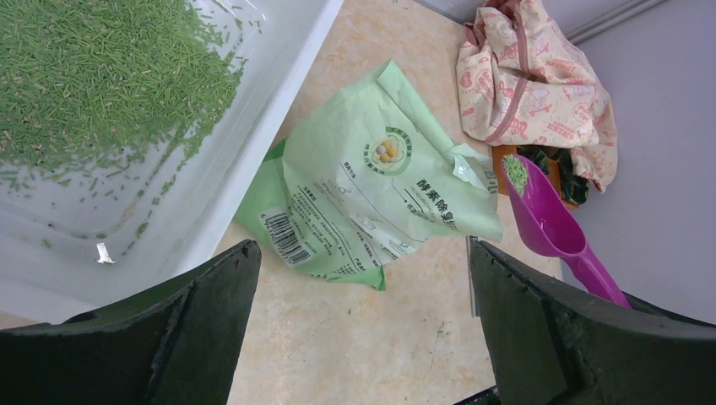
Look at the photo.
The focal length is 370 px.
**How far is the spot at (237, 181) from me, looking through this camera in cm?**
27.0 centimetres

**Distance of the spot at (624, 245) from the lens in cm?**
80.8 centimetres

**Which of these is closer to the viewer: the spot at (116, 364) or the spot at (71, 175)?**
the spot at (116, 364)

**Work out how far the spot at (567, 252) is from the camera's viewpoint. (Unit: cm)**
35.8 centimetres

